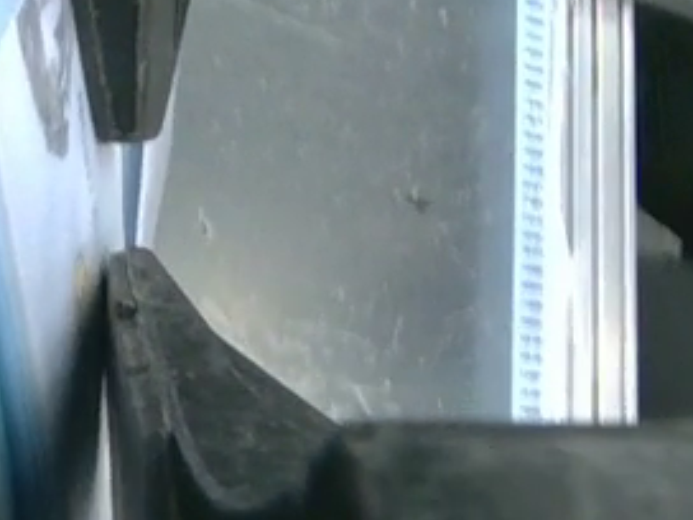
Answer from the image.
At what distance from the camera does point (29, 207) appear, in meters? 0.096 meters
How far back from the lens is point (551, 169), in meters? 0.771 meters
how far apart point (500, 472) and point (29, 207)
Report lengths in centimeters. 6.8 centimeters
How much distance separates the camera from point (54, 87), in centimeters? 10.7 centimeters
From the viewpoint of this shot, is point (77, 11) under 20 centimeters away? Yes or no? yes
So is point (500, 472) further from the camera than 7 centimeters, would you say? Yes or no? no
